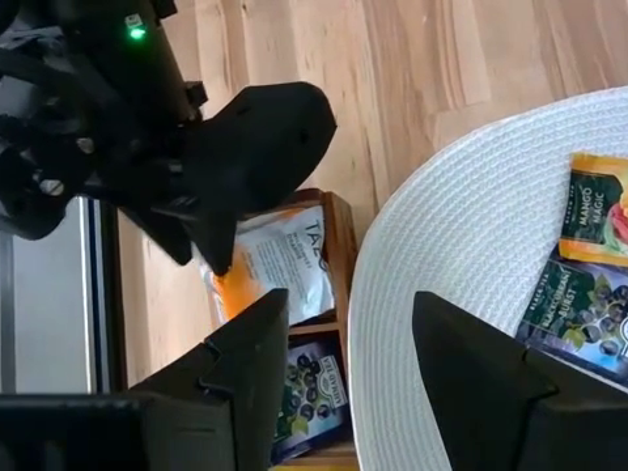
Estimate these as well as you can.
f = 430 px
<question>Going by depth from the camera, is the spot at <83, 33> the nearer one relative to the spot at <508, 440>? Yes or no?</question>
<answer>no</answer>
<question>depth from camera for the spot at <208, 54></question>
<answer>It's about 37.1 cm away.</answer>
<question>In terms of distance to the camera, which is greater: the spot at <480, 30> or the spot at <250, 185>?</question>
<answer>Farther: the spot at <480, 30></answer>
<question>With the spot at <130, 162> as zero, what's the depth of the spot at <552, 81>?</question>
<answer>It's 8.2 cm farther away.</answer>
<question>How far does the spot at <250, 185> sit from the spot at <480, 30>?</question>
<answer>approx 23.1 cm</answer>
